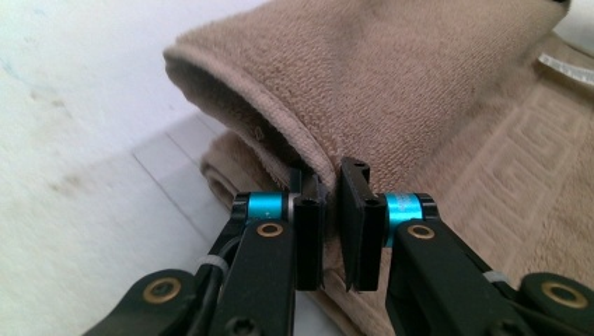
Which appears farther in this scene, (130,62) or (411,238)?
(130,62)

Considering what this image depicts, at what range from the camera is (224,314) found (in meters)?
0.05

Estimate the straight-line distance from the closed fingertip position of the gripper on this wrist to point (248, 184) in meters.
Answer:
0.03

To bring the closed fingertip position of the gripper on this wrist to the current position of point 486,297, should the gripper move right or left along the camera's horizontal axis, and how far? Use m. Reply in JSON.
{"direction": "right", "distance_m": 0.023}

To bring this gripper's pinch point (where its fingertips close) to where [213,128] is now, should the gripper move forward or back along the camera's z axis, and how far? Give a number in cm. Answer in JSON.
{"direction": "forward", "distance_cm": 5.2}

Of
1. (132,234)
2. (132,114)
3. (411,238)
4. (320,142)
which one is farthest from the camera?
(132,114)

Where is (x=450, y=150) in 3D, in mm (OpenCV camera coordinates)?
(90, -10, 178)

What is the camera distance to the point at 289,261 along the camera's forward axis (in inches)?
2.39

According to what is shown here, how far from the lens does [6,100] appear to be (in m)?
0.16

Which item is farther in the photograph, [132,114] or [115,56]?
[115,56]

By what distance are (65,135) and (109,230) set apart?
0.06 metres

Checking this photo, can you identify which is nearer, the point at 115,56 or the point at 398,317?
the point at 398,317

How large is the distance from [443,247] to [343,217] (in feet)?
0.10

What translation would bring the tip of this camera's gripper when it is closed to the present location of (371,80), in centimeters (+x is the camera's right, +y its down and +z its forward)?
(2.3, -4.6, 1.9)

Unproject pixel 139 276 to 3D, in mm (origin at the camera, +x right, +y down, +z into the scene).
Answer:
(-60, 41, 115)

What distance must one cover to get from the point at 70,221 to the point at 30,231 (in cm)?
1.4

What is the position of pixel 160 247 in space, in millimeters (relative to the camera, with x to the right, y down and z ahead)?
(-56, 32, 123)

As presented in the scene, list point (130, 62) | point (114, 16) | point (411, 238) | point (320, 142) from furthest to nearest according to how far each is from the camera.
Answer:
point (114, 16)
point (130, 62)
point (320, 142)
point (411, 238)

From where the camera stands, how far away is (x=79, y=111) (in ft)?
0.52

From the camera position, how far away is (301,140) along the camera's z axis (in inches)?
3.58

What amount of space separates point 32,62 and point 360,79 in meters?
0.19

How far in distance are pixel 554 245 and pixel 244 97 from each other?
6.72 inches

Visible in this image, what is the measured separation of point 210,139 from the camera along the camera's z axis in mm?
161

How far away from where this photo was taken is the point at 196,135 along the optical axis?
16.1 cm

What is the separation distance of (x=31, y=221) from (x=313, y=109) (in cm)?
12.1

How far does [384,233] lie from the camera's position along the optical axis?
79 millimetres

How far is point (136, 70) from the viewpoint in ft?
0.60
